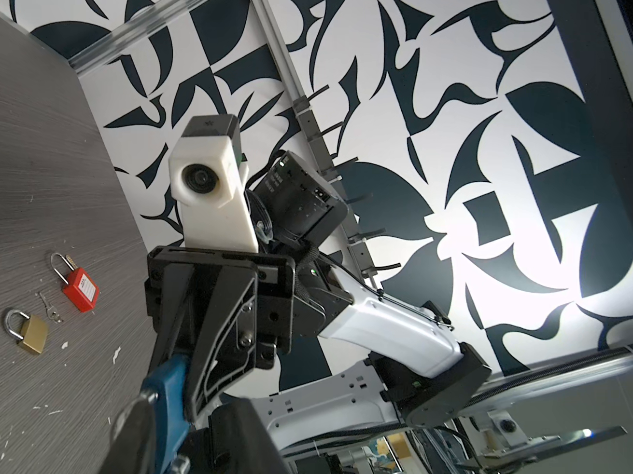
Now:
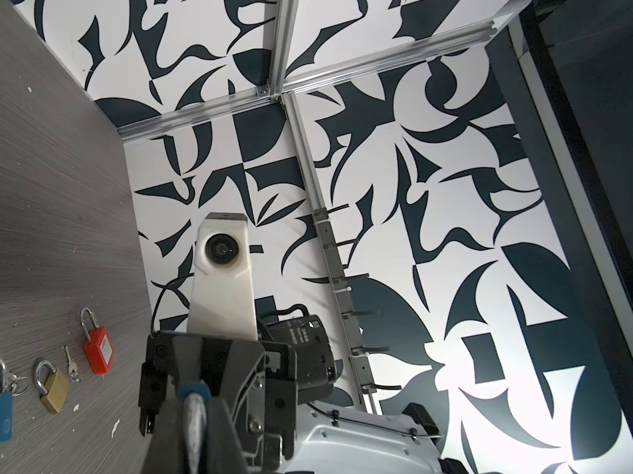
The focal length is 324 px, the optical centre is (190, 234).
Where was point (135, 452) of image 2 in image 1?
[143, 371]
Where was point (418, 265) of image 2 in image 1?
[413, 136]
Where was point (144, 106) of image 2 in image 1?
[88, 25]
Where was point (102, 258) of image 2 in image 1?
[70, 201]
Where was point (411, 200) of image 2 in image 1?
[400, 64]
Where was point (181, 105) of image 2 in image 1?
[129, 14]
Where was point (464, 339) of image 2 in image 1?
[466, 203]
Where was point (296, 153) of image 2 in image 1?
[266, 39]
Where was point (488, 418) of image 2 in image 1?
[493, 276]
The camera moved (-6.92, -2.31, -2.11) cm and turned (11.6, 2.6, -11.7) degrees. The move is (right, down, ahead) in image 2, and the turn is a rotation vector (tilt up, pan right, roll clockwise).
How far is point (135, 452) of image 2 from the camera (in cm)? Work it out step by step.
Same point in image 1: (143, 371)
Lens distortion: small, but non-square pixels can throw off triangulation
Depth ≈ 52.1 cm
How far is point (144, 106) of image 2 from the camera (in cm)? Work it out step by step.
Same point in image 1: (88, 25)
Lens distortion: small, but non-square pixels can throw off triangulation
Depth ≈ 81.3 cm
